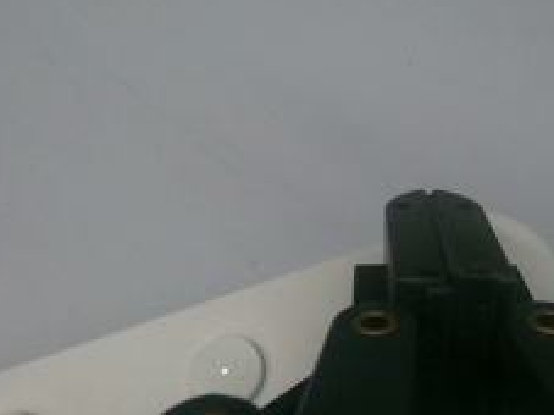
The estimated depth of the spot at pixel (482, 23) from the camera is 18.9 centimetres.
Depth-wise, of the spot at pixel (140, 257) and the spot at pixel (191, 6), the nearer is the spot at pixel (140, 257).
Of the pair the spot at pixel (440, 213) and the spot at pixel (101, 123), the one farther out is the spot at pixel (101, 123).
